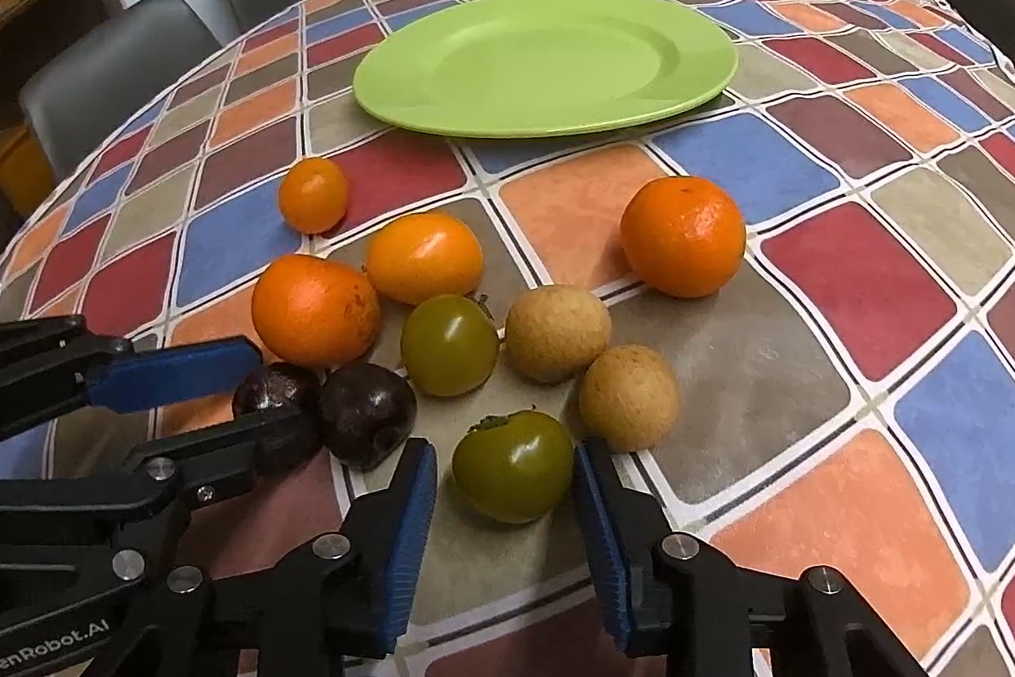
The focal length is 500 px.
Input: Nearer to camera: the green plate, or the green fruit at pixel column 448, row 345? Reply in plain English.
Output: Pretty sure it's the green fruit.
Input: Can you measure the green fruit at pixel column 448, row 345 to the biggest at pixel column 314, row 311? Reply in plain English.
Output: The distance is about 3.9 centimetres.
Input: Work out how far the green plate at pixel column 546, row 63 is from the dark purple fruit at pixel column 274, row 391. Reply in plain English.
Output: Somewhere around 23.5 centimetres.
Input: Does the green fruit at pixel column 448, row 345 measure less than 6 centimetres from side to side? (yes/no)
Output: Yes.
